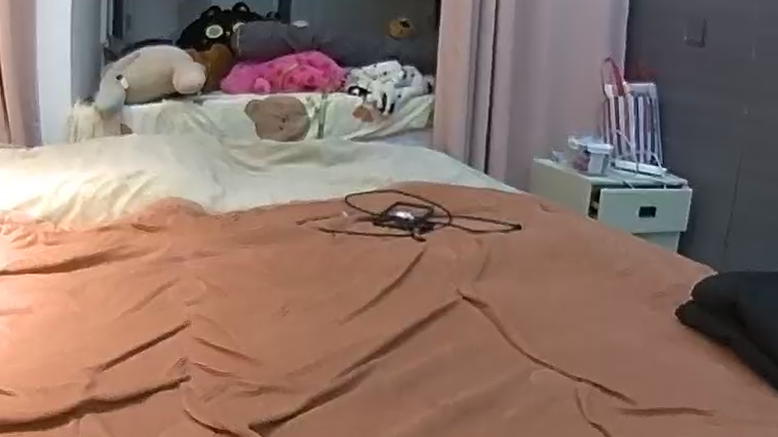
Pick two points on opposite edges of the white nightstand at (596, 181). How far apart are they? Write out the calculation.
True size ≈ 52.5 cm
Edges: (538, 158), (687, 218)
Size in pixels = √((687 - 538)² + (218 - 158)²) = 161 px
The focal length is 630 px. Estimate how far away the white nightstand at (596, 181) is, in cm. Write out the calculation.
Depth = focal length · true size / size in pixels = 630 · 52.5 / 161 = 205.4 cm
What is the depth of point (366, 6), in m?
2.452
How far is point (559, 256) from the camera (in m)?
0.994
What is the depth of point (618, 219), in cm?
185.8
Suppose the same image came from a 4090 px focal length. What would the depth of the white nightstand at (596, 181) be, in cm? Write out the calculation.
Depth = focal length · true size / size in pixels = 4090 · 52.5 / 161 = 1333.7 cm
